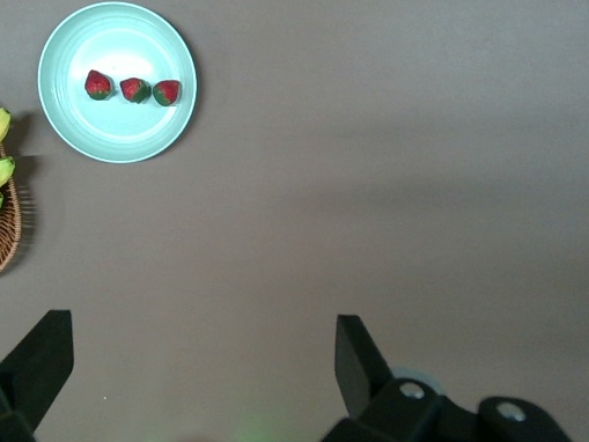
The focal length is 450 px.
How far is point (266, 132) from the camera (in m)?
0.594
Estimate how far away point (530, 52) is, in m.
0.574
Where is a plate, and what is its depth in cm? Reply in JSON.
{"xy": [119, 38], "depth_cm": 56.5}
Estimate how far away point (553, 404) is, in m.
0.670
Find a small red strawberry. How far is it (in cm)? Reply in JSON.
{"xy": [98, 87], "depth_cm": 55.0}
